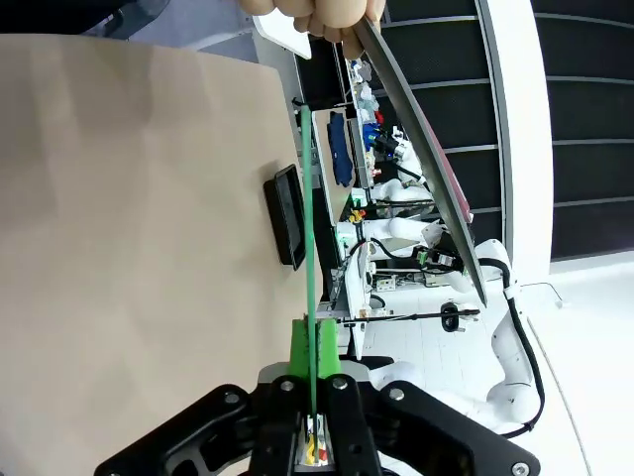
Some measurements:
**What's the range from the camera to the spot at pixel <82, 82>? Answer in m.**
0.239

**How much distance separates the camera from the spot at pixel <587, 334>? Answer in m.**
3.112

**distance camera the spot at pixel <399, 58>
Answer in m.**
3.988

**Report the depth value at the spot at pixel <293, 454>. Answer in m.**
0.078

**Does the spot at pixel <516, 325> lie beyond 0.42m of the camera? Return a boolean.**
true

**distance from camera to the spot at pixel <609, 193>? Answer in m.**
3.949

**how far away is the spot at pixel <104, 370> from the camera in this shot
Answer in m.**
0.246

